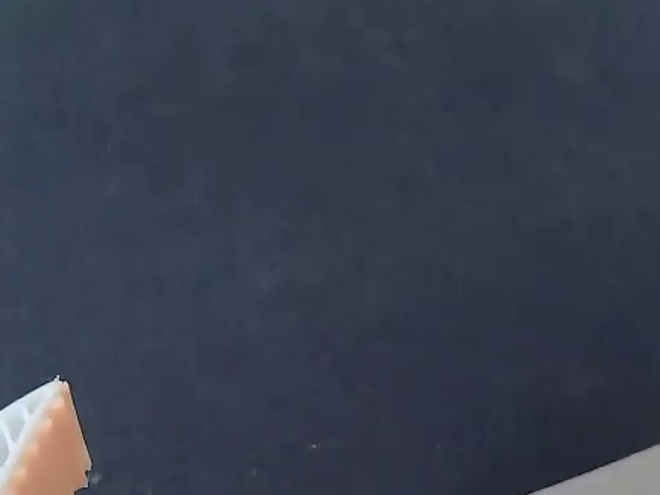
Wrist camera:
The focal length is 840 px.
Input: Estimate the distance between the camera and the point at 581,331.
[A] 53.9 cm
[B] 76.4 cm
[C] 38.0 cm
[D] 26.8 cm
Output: C
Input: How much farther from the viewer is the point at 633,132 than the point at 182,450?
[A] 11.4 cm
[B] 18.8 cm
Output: A
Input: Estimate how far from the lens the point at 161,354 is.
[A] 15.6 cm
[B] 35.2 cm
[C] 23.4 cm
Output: B
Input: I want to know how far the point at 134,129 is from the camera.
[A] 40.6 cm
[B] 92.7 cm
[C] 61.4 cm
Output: A
